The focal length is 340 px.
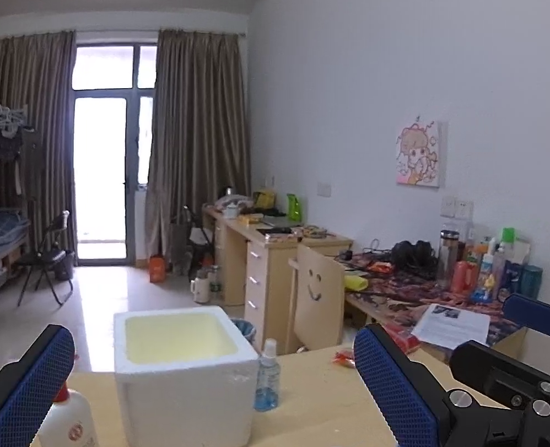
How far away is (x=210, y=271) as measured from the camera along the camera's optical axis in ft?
9.538

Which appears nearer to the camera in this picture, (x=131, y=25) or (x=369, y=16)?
(x=369, y=16)

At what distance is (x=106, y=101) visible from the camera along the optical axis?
3.350 metres

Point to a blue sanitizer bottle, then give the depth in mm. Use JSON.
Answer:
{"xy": [266, 387], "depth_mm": 504}

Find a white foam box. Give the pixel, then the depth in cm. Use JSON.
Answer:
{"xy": [186, 387], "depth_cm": 35.6}

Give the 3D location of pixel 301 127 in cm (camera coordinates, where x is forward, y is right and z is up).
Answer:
(265.9, 23.1, 76.9)

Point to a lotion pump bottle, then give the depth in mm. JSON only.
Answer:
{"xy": [73, 442], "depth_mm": 268}

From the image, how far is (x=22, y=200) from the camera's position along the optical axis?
2.831 meters

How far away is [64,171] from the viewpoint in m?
3.114

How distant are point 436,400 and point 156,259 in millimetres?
3374

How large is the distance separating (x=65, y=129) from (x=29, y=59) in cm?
99.2

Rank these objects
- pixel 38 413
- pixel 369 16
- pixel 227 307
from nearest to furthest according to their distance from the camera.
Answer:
pixel 38 413, pixel 369 16, pixel 227 307

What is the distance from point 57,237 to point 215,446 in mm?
3173

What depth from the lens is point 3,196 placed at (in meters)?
2.826

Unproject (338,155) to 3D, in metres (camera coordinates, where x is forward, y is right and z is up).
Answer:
(2.188, 0.424, 0.445)

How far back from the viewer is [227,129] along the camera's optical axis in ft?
12.220

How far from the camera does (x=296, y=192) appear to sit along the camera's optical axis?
2.779 meters

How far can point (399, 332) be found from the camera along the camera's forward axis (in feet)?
2.459

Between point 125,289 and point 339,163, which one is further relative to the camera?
point 125,289

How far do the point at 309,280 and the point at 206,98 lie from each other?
2938 mm
